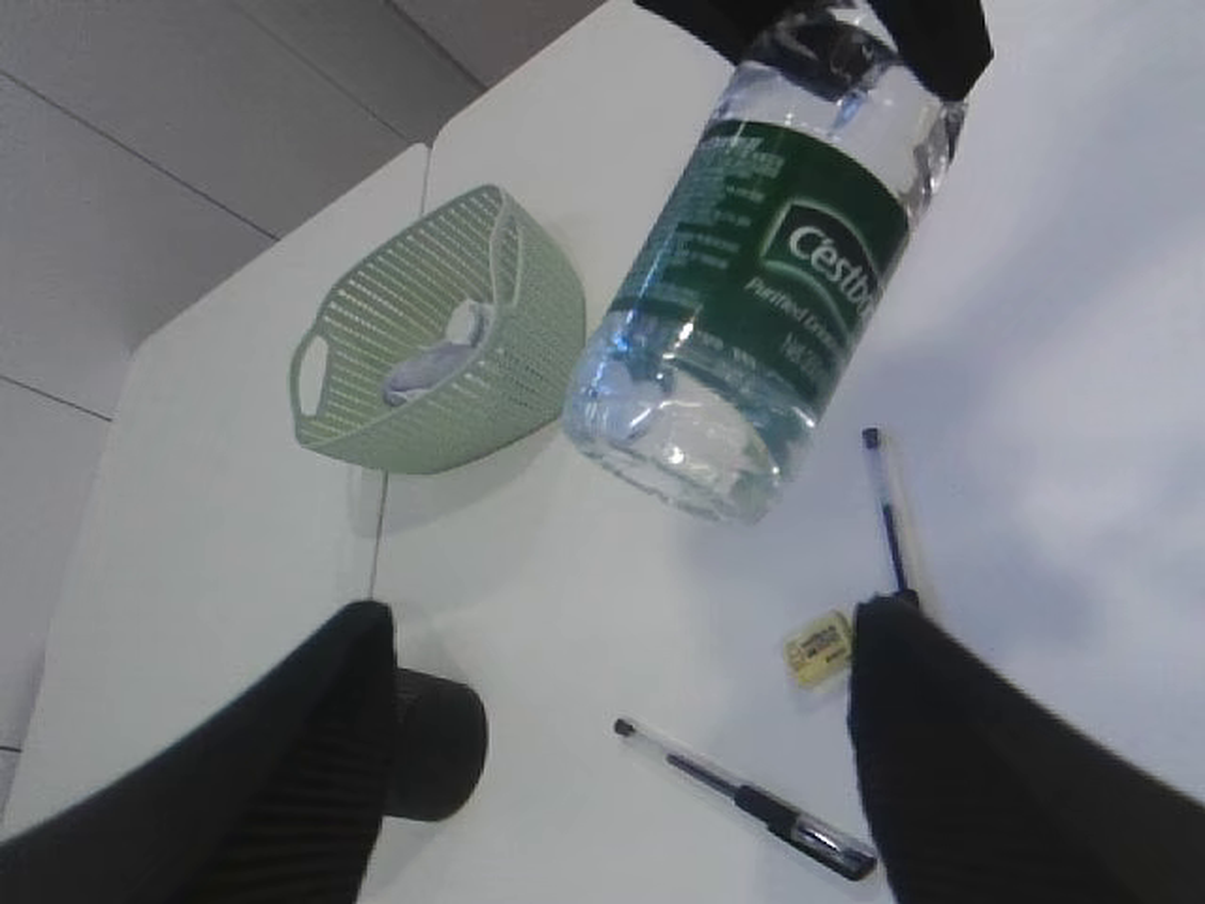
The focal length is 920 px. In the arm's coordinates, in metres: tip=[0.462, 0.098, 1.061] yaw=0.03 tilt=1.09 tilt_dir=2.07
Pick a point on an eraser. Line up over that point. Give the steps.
Eraser: pixel (816, 648)
Going straight down, the gripper lands at: (1189, 868)
Gap right in the picture ~ -0.121 m
Gap up in the picture ~ 0.095 m
Picture right, in the arm's axes = (cos(yaw), sin(yaw)) = (cos(0.03), sin(0.03)) = (1.000, 0.030)
Picture up, in the arm's axes = (-sin(yaw), cos(yaw)) = (-0.030, 1.000)
Move = gap right * picture right + gap up * picture up = -0.121 * (1.000, 0.030) + 0.095 * (-0.030, 1.000) = (-0.124, 0.091) m
Target = tip + move = (0.462, 0.098) + (-0.124, 0.091) = (0.338, 0.189) m
Length of the move = sqrt((-0.124)**2 + 0.091**2) = 0.154 m
Lined up before moving (within 0.02 m)? 0.154 >= 0.02, so no
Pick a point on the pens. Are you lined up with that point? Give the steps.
Pens: pixel (755, 801)
Going straight down, the gripper lands at: (1189, 868)
Gap right in the picture ~ -0.161 m
Gap up in the picture ~ 0.036 m
Picture right, in the arm's axes = (cos(yaw), sin(yaw)) = (cos(0.03), sin(0.03)) = (1.000, 0.030)
Picture up, in the arm's axes = (-sin(yaw), cos(yaw)) = (-0.030, 1.000)
Move = gap right * picture right + gap up * picture up = -0.161 * (1.000, 0.030) + 0.036 * (-0.030, 1.000) = (-0.162, 0.031) m
Target = tip + move = (0.462, 0.098) + (-0.162, 0.031) = (0.300, 0.129) m
Length of the move = sqrt((-0.162)**2 + 0.031**2) = 0.165 m
Lined up (within 0.02 m)? 0.165 >= 0.02, so no
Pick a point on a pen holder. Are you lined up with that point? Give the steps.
Pen holder: pixel (437, 748)
Going straight down, the gripper lands at: (1189, 868)
Gap right in the picture ~ -0.349 m
Gap up in the picture ~ 0.077 m
Picture right, in the arm's axes = (cos(yaw), sin(yaw)) = (cos(0.03), sin(0.03)) = (1.000, 0.030)
Picture up, in the arm's axes = (-sin(yaw), cos(yaw)) = (-0.030, 1.000)
Move = gap right * picture right + gap up * picture up = -0.349 * (1.000, 0.030) + 0.077 * (-0.030, 1.000) = (-0.351, 0.067) m
Target = tip + move = (0.462, 0.098) + (-0.351, 0.067) = (0.111, 0.165) m
Length of the move = sqrt((-0.351)**2 + 0.067**2) = 0.357 m
Lined up (within 0.02 m)? 0.357 >= 0.02, so no
